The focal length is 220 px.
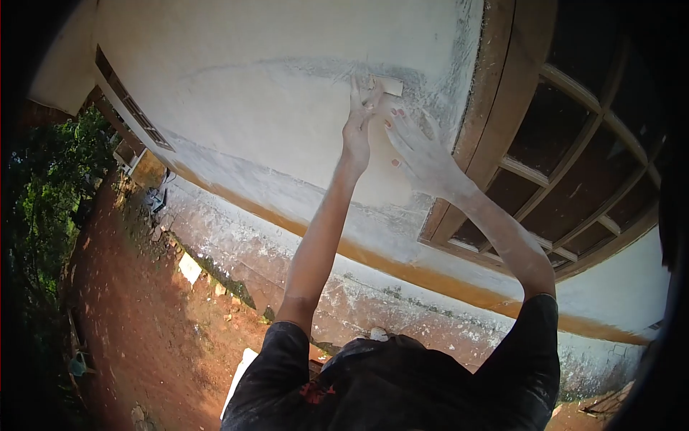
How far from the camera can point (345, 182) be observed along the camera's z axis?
0.334 m

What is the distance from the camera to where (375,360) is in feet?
1.361

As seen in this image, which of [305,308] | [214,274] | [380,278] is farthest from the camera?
[214,274]

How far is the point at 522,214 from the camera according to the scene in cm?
42.9

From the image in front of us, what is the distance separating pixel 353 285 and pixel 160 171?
12.021ft

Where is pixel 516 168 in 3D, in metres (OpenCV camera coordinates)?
(0.363, -0.098, 0.344)

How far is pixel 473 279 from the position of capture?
931 mm

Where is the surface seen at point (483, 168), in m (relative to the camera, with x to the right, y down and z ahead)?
(0.309, -0.103, 0.402)

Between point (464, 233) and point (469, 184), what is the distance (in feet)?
1.431

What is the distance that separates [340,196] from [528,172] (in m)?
0.403

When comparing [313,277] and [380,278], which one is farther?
[380,278]

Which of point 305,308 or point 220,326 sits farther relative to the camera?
point 220,326

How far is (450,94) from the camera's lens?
0.981 feet

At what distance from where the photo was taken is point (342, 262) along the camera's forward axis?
174.9 centimetres

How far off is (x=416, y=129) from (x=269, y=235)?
5.780 feet

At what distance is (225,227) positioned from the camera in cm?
206.2

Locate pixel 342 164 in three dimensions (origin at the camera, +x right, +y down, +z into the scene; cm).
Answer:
(0.0, -7.9, 33.1)

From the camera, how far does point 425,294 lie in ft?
4.912

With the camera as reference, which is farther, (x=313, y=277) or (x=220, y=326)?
(x=220, y=326)

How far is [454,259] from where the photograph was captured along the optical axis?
0.864 m

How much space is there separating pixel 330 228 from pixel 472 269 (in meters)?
0.816

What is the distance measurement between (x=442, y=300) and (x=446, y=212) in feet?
3.746

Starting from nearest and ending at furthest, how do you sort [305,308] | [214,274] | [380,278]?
[305,308]
[380,278]
[214,274]
